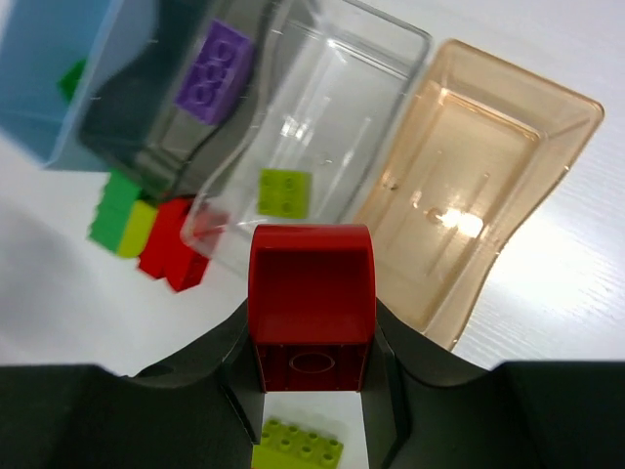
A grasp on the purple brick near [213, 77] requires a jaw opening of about four centimetres.
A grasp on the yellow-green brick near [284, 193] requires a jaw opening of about three centimetres.
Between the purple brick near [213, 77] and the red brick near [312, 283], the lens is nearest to the red brick.
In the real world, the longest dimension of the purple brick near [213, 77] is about six centimetres.
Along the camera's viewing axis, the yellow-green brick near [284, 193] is twenty-six centimetres out.
